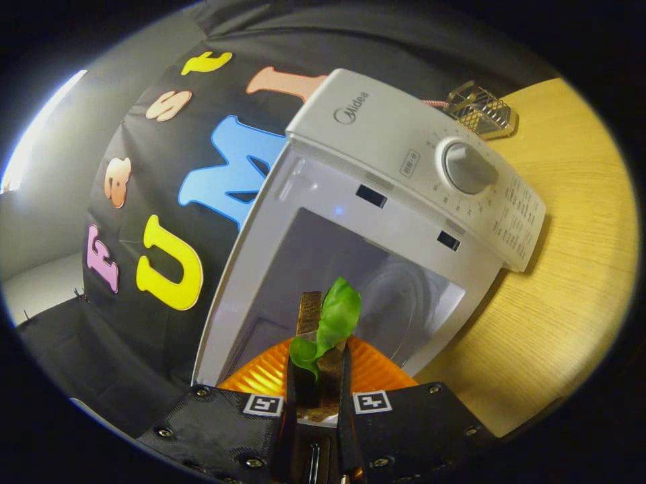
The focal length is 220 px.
the depth at the orange ribbed plate near (383,373) in centimeters? Digits only. 8.6
Tell me the distance from the camera to the white microwave near (383,131). Give it in centimeters. Digits only. 11.2
Q: distance between the white microwave near (383,131) and the orange ribbed plate near (383,373) in centimeters? Digits only. 15.0
Give me the direct distance from the spot at pixel (348,160) to the spot at pixel (456,250). Give it in centimeters. Digits only. 11.4
